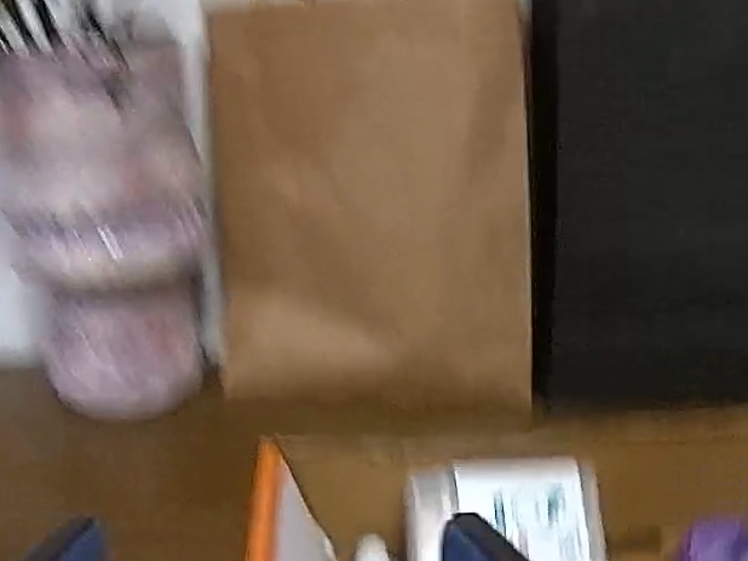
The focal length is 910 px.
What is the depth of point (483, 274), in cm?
56.6
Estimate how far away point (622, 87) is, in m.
0.49
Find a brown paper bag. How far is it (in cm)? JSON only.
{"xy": [370, 116], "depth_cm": 56.0}
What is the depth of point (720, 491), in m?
0.41
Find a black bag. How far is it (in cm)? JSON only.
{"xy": [726, 68], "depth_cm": 47.3}
